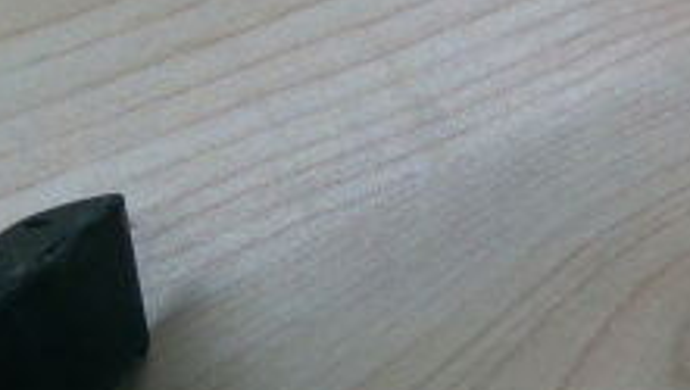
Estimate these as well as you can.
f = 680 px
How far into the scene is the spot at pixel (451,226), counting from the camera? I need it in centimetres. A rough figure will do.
10 centimeters

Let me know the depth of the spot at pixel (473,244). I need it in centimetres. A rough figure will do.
10 centimeters

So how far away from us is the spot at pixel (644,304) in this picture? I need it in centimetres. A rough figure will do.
9 centimeters

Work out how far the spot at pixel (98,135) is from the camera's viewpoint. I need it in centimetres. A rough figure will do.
11 centimeters

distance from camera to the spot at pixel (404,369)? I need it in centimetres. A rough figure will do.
9 centimeters

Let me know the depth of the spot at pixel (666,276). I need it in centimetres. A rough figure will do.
10 centimeters

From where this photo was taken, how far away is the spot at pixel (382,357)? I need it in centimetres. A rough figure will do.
10 centimeters

